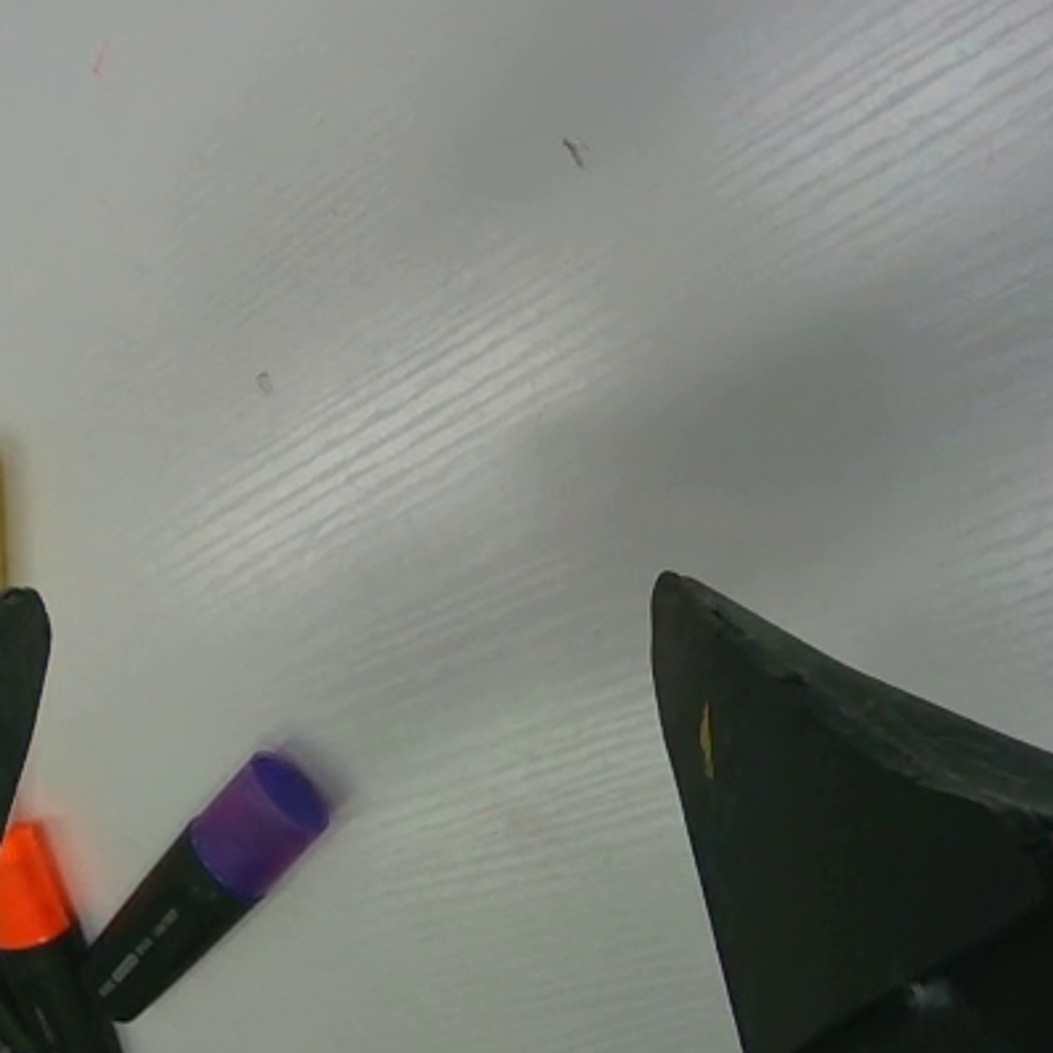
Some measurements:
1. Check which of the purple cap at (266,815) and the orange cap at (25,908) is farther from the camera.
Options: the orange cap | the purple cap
the orange cap
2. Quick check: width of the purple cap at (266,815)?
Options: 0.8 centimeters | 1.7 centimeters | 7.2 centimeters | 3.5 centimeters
3.5 centimeters
